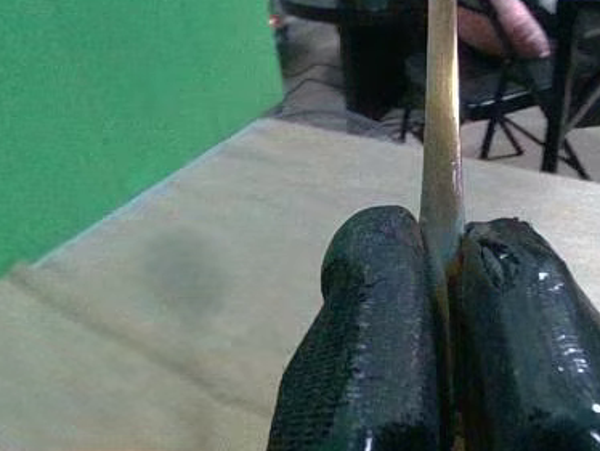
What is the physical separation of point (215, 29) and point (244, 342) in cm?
23.0

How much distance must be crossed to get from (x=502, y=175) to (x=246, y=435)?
226 mm

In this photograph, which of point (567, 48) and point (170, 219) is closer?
point (170, 219)

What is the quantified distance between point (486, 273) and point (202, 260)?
30.9cm

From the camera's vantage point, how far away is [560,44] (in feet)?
2.669

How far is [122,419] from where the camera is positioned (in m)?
0.290

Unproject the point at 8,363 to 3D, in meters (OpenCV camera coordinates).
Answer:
(-0.135, 0.064, 0.331)

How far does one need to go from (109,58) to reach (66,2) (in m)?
0.039

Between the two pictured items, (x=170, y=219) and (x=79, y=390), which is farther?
(x=170, y=219)

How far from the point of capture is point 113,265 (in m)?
0.384

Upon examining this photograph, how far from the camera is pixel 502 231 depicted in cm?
8.0

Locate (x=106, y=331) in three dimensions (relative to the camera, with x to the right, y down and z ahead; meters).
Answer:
(-0.093, 0.051, 0.338)

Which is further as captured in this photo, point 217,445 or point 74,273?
point 74,273

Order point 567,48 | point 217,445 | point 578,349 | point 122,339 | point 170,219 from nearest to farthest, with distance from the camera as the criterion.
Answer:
point 578,349, point 217,445, point 122,339, point 170,219, point 567,48

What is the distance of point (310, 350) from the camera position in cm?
7.0

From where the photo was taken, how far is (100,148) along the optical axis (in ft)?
1.315

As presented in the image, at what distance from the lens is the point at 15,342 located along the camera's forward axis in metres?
0.342

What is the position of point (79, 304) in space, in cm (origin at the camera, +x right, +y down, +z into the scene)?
(-11.3, 4.0, 35.9)

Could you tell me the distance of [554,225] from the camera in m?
0.350

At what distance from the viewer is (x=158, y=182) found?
44.1cm

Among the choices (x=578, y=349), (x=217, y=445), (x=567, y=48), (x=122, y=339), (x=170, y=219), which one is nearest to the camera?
(x=578, y=349)

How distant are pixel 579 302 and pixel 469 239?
1.8cm

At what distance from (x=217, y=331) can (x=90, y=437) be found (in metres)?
0.070
